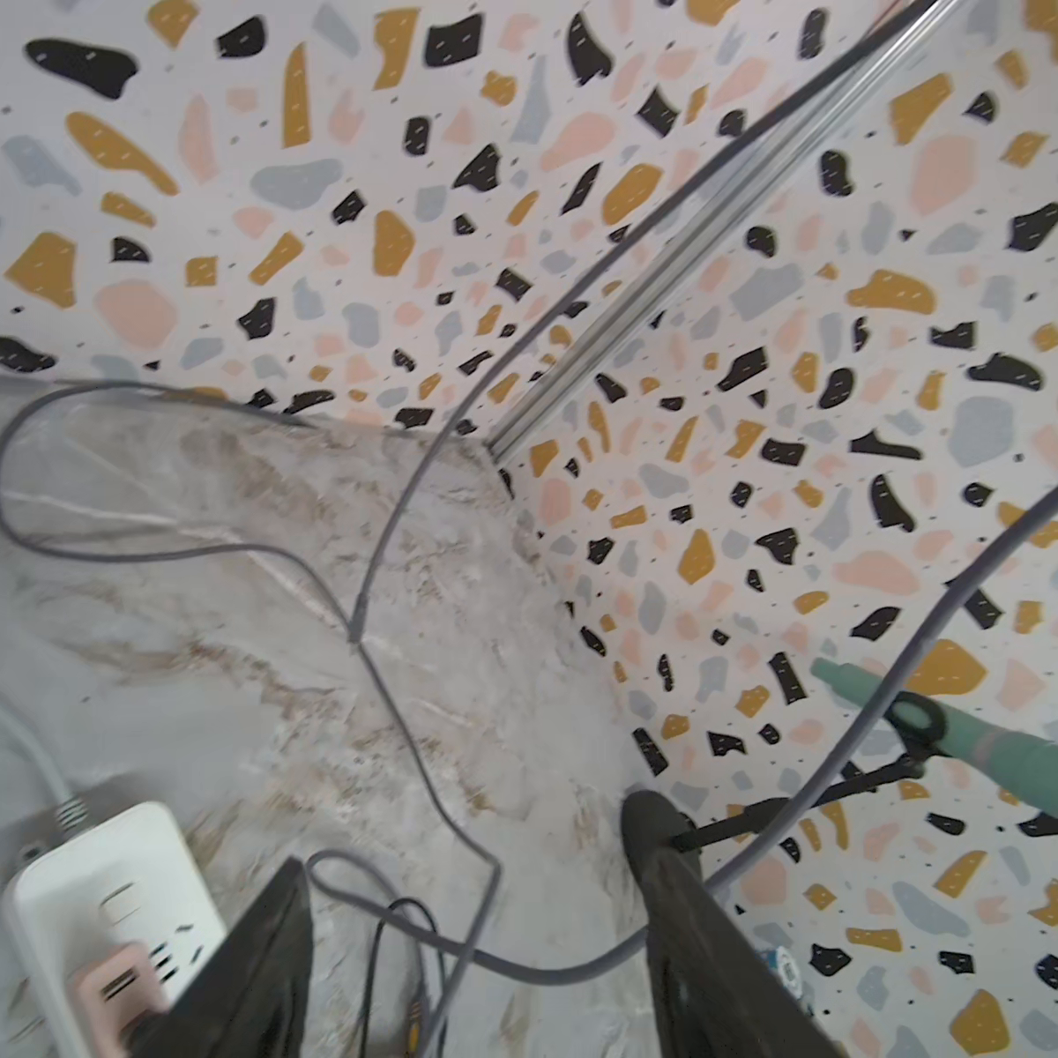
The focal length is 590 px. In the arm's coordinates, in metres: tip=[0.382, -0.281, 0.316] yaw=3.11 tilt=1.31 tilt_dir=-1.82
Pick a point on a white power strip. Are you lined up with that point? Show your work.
White power strip: at (113, 890)
Spot straight below the gripper: (97, 1041)
Error right in the picture ≈ -0.004 m
Error up in the picture ≈ 0.059 m
Picture right, in the arm's axes = (cos(yaw), sin(yaw)) = (cos(3.11), sin(3.11)) = (-1.000, 0.032)
Picture up, in the arm's axes = (-sin(yaw), cos(yaw)) = (-0.032, -1.000)
Move = error right × picture right + error up × picture up = -0.004 × (-1.000, 0.032) + 0.059 × (-0.032, -1.000) = (0.002, -0.059) m
Goal = tip + move = (0.382, -0.281) + (0.002, -0.059) = (0.384, -0.340) m
Length of the move = √(0.002² + (-0.059)²) = 0.059 m
Lined up (within 0.02 m)? 0.059 ≥ 0.02, so no
